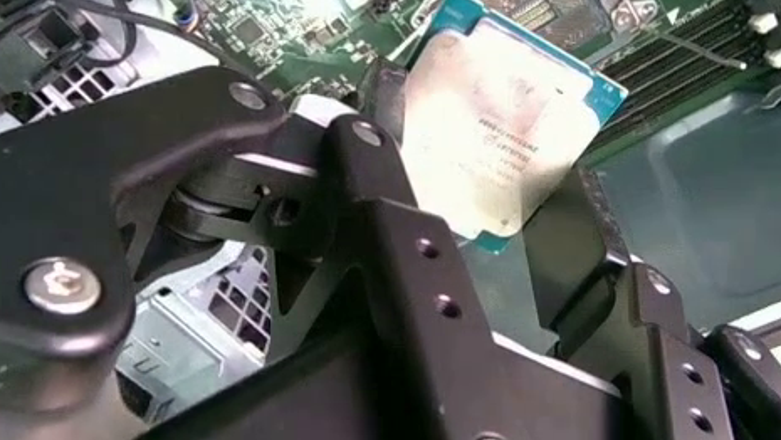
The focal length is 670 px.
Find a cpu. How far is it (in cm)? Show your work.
Location: (508, 120)
Endpoints: (405, 80), (565, 175)
Span in pixels = √((565 - 405)² + (175 - 80)²) = 186 px
Real span ≈ 4.3 cm
Depth = focal length × real span / span in pixels = 670 × 4.3 / 186 = 15.5 cm
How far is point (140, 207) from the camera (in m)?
0.087
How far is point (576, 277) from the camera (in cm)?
13.6
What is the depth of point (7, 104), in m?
0.292
